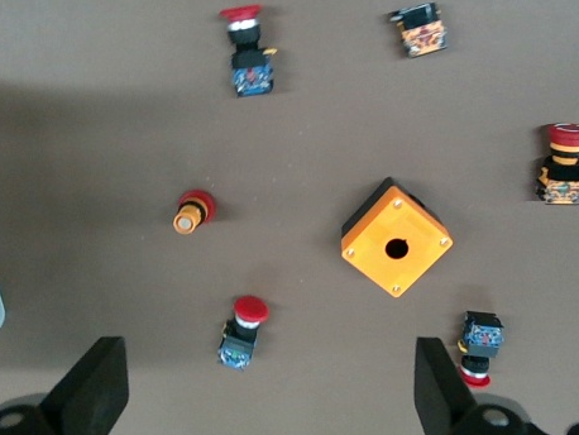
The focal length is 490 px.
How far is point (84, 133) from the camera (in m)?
0.497
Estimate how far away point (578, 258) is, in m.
0.517
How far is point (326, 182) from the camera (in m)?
0.502
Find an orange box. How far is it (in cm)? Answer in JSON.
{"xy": [393, 238], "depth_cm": 45.2}
